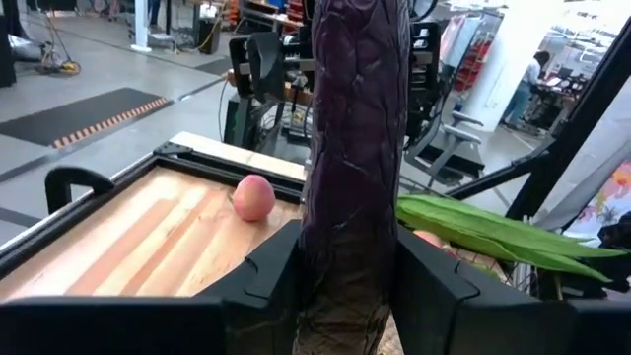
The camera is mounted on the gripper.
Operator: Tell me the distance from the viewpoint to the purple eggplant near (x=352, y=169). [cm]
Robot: 8.1cm
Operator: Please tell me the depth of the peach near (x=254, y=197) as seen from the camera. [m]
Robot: 0.552m
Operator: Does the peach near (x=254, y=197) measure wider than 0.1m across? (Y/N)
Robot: N
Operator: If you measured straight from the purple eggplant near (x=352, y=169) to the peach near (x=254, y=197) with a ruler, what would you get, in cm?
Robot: 48.7cm
